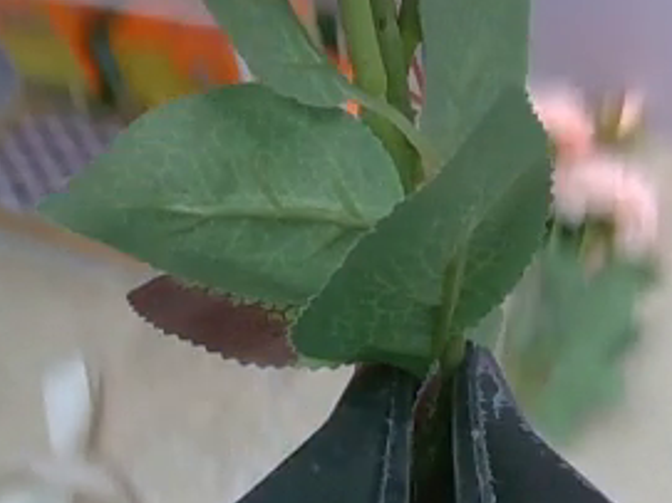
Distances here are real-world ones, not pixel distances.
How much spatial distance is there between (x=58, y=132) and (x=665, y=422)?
1.463ft

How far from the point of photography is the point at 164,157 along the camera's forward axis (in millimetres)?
116

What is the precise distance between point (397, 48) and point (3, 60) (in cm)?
66.3

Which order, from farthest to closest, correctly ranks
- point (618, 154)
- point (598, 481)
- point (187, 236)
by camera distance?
point (618, 154), point (598, 481), point (187, 236)

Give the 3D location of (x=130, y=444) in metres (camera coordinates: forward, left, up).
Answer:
(0.579, 0.117, -0.112)

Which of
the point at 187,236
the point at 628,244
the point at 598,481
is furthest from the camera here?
the point at 628,244

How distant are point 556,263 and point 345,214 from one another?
451 millimetres

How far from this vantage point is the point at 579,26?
622 millimetres

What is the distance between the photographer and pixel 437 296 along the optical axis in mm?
117

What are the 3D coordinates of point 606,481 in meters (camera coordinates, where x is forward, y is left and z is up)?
(0.515, -0.146, -0.125)

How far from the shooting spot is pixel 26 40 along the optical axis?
695 mm

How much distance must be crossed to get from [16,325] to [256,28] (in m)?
0.564

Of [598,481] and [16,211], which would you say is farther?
[16,211]

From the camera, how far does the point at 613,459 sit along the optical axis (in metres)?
0.522

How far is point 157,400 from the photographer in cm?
59.4

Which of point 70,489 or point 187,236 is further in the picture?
point 70,489

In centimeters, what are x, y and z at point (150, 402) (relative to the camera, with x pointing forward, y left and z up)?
(59.4, 10.9, -9.0)

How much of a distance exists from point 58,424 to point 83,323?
7.5 cm

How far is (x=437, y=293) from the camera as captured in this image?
117mm

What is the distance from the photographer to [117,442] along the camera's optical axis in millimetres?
582

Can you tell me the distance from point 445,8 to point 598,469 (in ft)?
1.454

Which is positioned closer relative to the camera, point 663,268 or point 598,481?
point 598,481

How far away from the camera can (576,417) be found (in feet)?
1.752
